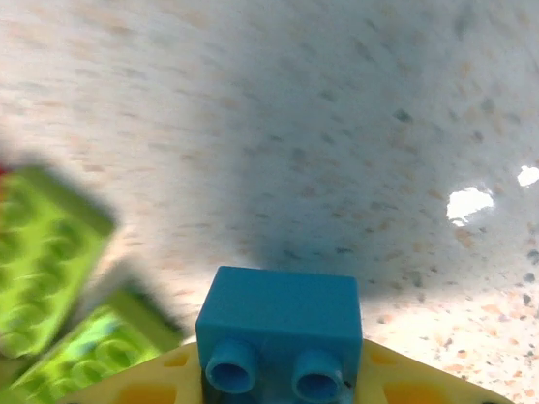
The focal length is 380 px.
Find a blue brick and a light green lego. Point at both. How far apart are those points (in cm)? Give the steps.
Blue brick: pixel (279, 334), depth ≈ 7.3 cm
Light green lego: pixel (44, 236), depth ≈ 11.1 cm
Gap in the image plane ≈ 7.1 cm
Depth gap = 11.1 − 7.3 = 3.8 cm
Total distance = √(gap in the image plane² + depth gap²) = √(7.1² + 3.8²) = 8.1 cm
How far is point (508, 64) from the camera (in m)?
0.078
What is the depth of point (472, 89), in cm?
8.1
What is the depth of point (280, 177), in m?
0.098
